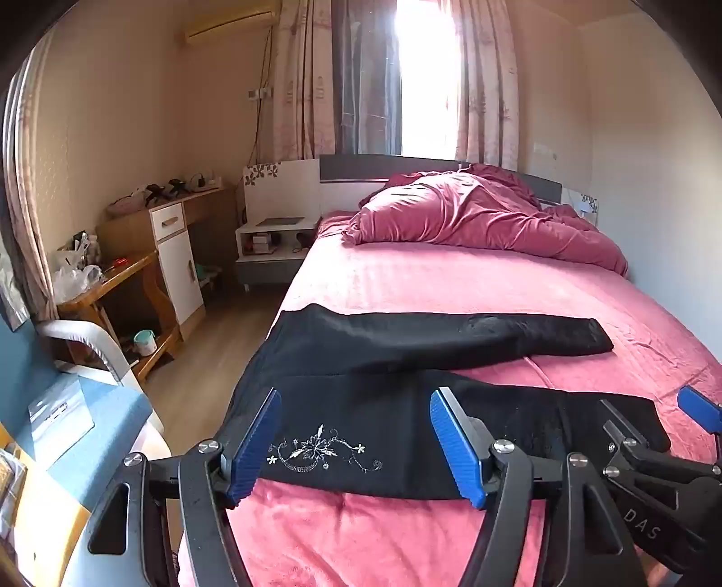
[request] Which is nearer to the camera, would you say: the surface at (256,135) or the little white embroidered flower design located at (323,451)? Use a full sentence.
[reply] The nearer to the camera, of the surface at (256,135) and the little white embroidered flower design located at (323,451), is the little white embroidered flower design located at (323,451).
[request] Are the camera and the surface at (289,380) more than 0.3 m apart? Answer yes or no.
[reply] yes
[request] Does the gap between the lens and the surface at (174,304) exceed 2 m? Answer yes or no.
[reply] no
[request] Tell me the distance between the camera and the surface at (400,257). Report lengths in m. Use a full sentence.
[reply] The range from the camera to the surface at (400,257) is 1.02 m.
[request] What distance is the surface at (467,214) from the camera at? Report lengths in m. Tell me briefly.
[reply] The surface at (467,214) is at a depth of 1.15 m.
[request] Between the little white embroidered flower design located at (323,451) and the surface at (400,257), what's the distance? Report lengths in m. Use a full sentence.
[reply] As the crow flies, the little white embroidered flower design located at (323,451) to the surface at (400,257) is 0.82 m.
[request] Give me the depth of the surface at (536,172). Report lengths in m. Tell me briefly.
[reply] The depth at the surface at (536,172) is 1.79 m.
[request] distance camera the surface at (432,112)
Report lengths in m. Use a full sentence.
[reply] The z-distance from the camera to the surface at (432,112) is 1.57 m.
